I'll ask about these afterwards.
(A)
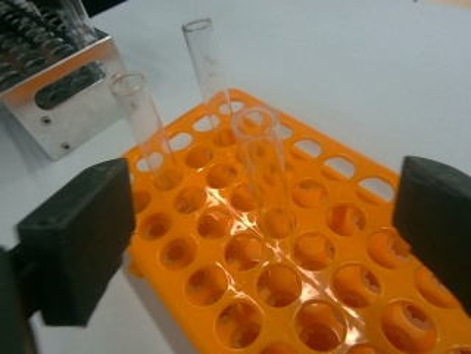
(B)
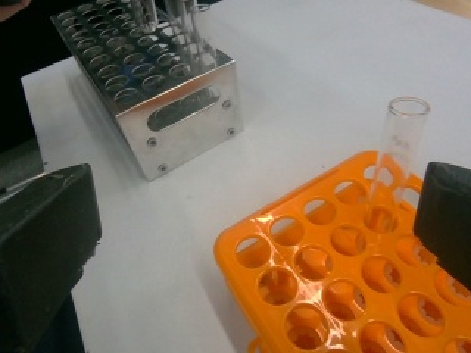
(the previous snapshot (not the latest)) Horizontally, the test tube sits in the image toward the left.
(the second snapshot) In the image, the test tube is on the right.
